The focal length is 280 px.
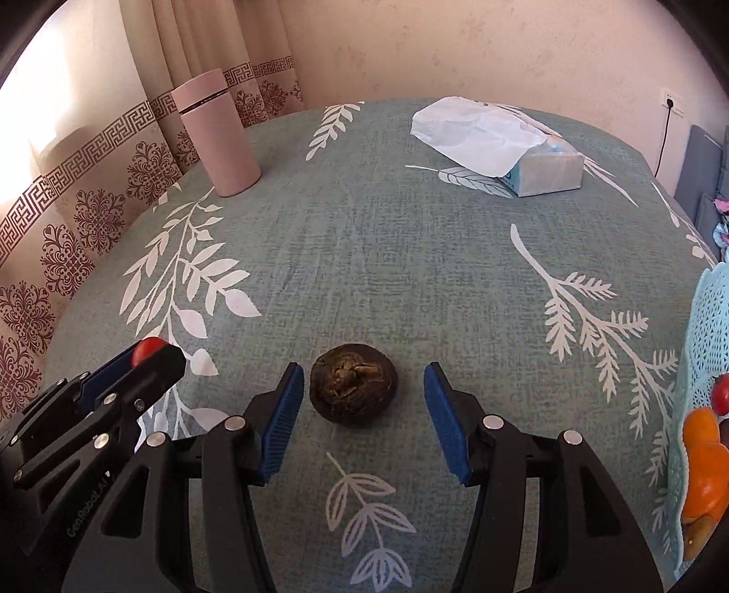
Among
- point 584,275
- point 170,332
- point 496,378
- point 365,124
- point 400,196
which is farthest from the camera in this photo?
point 365,124

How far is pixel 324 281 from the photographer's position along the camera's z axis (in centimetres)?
18.5

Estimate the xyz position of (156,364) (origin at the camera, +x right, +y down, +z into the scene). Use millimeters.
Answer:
(-92, 29, 99)

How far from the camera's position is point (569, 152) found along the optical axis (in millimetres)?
174

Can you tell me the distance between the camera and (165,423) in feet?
0.44

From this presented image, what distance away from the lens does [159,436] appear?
0.06m

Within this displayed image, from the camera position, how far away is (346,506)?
10.1 cm

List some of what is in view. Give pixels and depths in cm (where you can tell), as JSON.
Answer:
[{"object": "tall pink flask", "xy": [215, 132], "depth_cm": 24.1}, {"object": "light blue lattice basket", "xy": [706, 328]}, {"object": "dark brown round fruit", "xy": [353, 389], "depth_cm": 11.6}, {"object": "tissue pack", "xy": [497, 143], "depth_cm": 18.5}]

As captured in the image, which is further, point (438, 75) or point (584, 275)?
point (438, 75)

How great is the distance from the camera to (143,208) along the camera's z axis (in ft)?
1.31

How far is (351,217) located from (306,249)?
4.6cm

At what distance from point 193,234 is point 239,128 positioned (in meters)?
0.14

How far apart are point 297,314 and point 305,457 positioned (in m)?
0.09

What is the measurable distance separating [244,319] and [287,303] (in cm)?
3.2

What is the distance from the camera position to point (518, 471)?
0.05 m

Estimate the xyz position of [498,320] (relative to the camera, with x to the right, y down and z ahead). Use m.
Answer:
(0.077, 0.012, 0.145)

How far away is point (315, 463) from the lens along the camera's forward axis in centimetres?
11.6

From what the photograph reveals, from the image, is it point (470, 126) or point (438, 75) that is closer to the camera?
point (470, 126)
